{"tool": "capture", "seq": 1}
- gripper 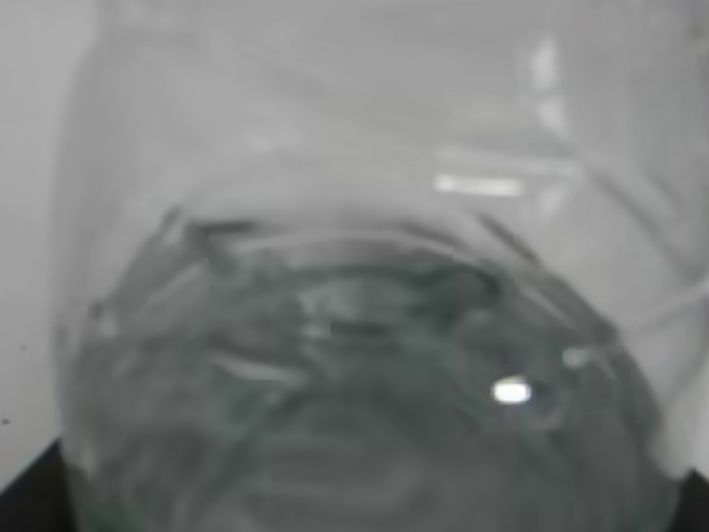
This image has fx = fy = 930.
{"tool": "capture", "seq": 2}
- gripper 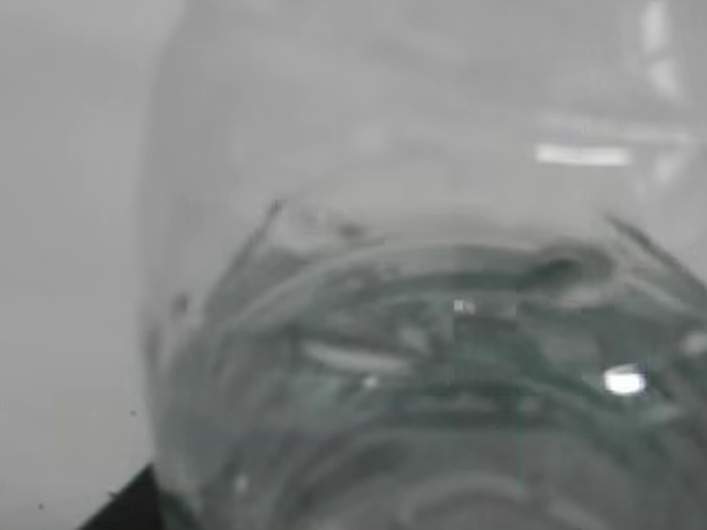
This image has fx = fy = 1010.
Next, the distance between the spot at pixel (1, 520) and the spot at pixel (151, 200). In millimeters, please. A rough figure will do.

125 mm

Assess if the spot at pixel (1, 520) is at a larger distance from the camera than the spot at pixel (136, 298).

no

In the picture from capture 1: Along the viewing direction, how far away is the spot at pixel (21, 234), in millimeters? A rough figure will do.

253 mm

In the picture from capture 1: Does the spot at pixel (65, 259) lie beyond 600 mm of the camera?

no

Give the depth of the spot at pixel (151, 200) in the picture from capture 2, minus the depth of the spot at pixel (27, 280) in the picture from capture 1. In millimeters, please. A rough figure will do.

63 mm

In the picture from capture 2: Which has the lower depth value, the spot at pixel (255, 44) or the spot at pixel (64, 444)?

the spot at pixel (64, 444)

